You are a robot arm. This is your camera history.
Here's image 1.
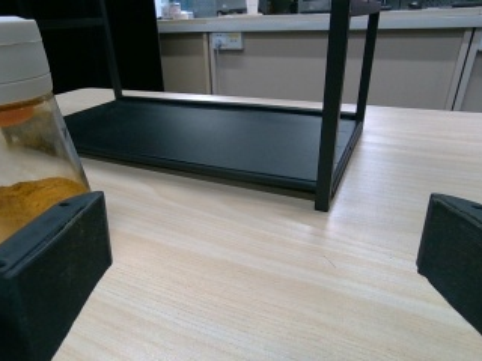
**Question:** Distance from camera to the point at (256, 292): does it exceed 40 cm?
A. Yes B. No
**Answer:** B. No

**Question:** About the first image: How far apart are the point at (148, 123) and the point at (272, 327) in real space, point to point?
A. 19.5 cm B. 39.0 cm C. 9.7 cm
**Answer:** B. 39.0 cm

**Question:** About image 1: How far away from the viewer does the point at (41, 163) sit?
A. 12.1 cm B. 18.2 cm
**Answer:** B. 18.2 cm

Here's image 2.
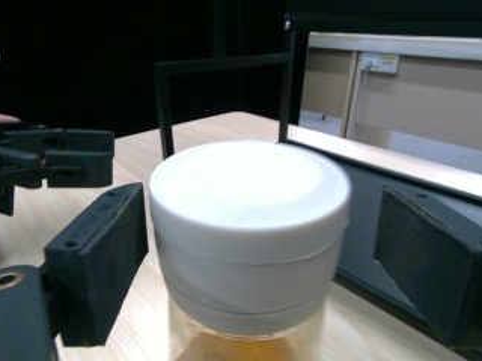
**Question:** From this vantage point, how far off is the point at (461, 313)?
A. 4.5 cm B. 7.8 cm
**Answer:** B. 7.8 cm

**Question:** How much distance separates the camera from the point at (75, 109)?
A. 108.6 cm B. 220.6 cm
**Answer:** A. 108.6 cm

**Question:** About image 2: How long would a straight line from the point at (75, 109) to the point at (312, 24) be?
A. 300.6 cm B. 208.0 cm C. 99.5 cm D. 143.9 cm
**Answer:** C. 99.5 cm

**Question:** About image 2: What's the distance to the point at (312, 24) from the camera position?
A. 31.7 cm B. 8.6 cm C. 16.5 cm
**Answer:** A. 31.7 cm

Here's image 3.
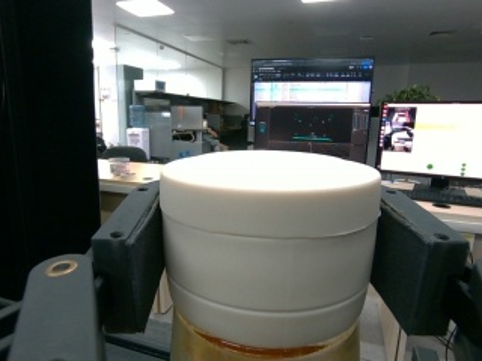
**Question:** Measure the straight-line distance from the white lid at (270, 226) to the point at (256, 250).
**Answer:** 0.6 cm

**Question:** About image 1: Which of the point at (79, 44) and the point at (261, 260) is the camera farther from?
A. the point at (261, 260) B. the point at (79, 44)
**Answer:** B. the point at (79, 44)

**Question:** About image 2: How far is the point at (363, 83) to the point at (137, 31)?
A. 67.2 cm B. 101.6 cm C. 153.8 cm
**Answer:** B. 101.6 cm

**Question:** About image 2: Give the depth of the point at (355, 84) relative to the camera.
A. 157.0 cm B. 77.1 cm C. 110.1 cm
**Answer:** A. 157.0 cm

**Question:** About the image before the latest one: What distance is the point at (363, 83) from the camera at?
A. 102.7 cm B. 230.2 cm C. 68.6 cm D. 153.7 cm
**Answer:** D. 153.7 cm

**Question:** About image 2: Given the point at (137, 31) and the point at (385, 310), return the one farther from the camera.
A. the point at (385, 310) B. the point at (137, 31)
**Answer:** B. the point at (137, 31)

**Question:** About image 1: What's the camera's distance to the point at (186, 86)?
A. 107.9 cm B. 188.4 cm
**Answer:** B. 188.4 cm

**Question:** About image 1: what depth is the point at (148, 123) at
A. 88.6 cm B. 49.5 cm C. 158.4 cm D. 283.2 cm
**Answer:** B. 49.5 cm

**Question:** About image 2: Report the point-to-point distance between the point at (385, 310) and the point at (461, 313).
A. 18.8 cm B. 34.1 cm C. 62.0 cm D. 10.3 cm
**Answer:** A. 18.8 cm

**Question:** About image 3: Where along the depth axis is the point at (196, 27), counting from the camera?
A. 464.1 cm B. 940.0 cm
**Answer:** A. 464.1 cm

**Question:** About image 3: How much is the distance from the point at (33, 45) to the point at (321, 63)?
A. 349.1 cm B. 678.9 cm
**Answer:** A. 349.1 cm

